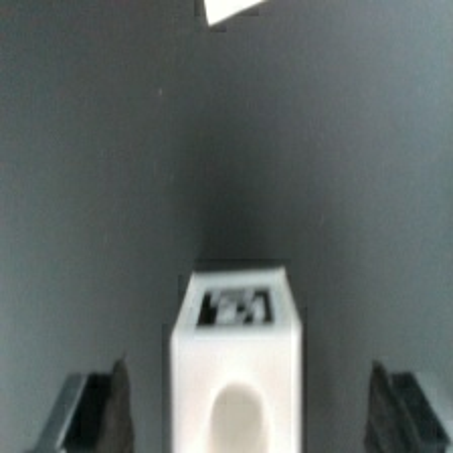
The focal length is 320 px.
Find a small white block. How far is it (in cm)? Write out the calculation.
Pixel: (237, 336)
Edge pixels: (170, 360), (300, 360)
Apparent size = 300 - 170 = 130 px
Real size ≈ 3.2 cm
Distance = focal length * real size / apparent size = 320 * 3.2 / 130 = 7.9 cm
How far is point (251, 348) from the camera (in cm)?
7.9
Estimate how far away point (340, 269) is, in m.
0.105
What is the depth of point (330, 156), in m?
0.102
